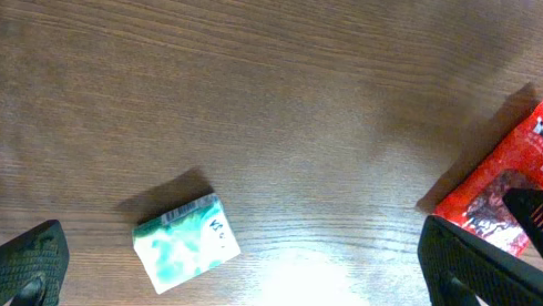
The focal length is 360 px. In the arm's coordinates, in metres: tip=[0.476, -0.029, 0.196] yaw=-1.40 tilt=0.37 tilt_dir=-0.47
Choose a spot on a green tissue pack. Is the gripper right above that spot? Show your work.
Green tissue pack: pixel (184, 240)
Spot straight below the gripper: (187, 112)
Error right in the picture ~ -0.007 m
Error up in the picture ~ -0.097 m
Picture right, in the arm's axes = (cos(yaw), sin(yaw)) = (cos(-1.40), sin(-1.40)) = (0.170, -0.985)
Picture up, in the arm's axes = (-sin(yaw), cos(yaw)) = (0.985, 0.170)
Move = error right * picture right + error up * picture up = -0.007 * (0.170, -0.985) + (-0.097) * (0.985, 0.170) = (-0.097, -0.010) m
New position = tip + move = (0.476, -0.029) + (-0.097, -0.010) = (0.379, -0.039) m
Distance to move = sqrt((-0.097)**2 + (-0.010)**2) = 0.098 m
Lined up (within 0.02 m)? 0.098 >= 0.02, so no
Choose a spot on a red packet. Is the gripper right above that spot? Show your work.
Red packet: pixel (529, 161)
Spot straight below the gripper: (187, 112)
Error right in the picture ~ 0.329 m
Error up in the picture ~ -0.055 m
Picture right, in the arm's axes = (cos(yaw), sin(yaw)) = (cos(-1.40), sin(-1.40)) = (0.170, -0.985)
Picture up, in the arm's axes = (-sin(yaw), cos(yaw)) = (0.985, 0.170)
Move = error right * picture right + error up * picture up = 0.329 * (0.170, -0.985) + (-0.055) * (0.985, 0.170) = (0.002, -0.333) m
New position = tip + move = (0.476, -0.029) + (0.002, -0.333) = (0.478, -0.362) m
Distance to move = sqrt(0.002**2 + (-0.333)**2) = 0.333 m
Lined up (within 0.02 m)? 0.333 >= 0.02, so no
